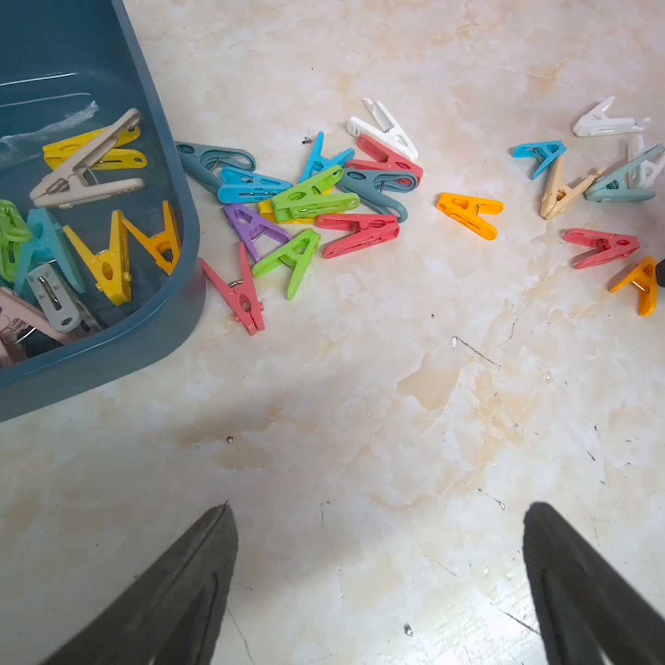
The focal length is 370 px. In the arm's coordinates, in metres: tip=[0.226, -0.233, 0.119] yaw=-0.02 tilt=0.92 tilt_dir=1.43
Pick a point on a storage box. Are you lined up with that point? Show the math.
Storage box: at (160, 346)
Where the gripper would land if lowered straight down: (340, 520)
Error right in the picture ~ -0.096 m
Error up in the picture ~ 0.074 m
Picture right, in the arm's axes = (cos(yaw), sin(yaw)) = (cos(-0.02), sin(-0.02)) = (1.000, -0.020)
Picture up, in the arm's axes = (-sin(yaw), cos(yaw)) = (0.020, 1.000)
Move = error right * picture right + error up * picture up = -0.096 * (1.000, -0.020) + 0.074 * (0.020, 1.000) = (-0.095, 0.076) m
Goal = tip + move = (0.226, -0.233) + (-0.095, 0.076) = (0.131, -0.157) m
Distance to move = sqrt((-0.095)**2 + 0.076**2) = 0.122 m
Lined up (within 0.02 m)? 0.122 >= 0.02, so no
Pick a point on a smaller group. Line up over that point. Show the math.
Smaller group: at (623, 194)
Where the gripper would land if lowered straight down: (340, 520)
Error right in the picture ~ 0.220 m
Error up in the picture ~ 0.219 m
Picture right, in the arm's axes = (cos(yaw), sin(yaw)) = (cos(-0.02), sin(-0.02)) = (1.000, -0.020)
Picture up, in the arm's axes = (-sin(yaw), cos(yaw)) = (0.020, 1.000)
Move = error right * picture right + error up * picture up = 0.220 * (1.000, -0.020) + 0.219 * (0.020, 1.000) = (0.224, 0.215) m
Goal = tip + move = (0.226, -0.233) + (0.224, 0.215) = (0.450, -0.018) m
Distance to move = sqrt(0.224**2 + 0.215**2) = 0.310 m
Lined up before the move (within 0.02 m)? 0.310 >= 0.02, so no
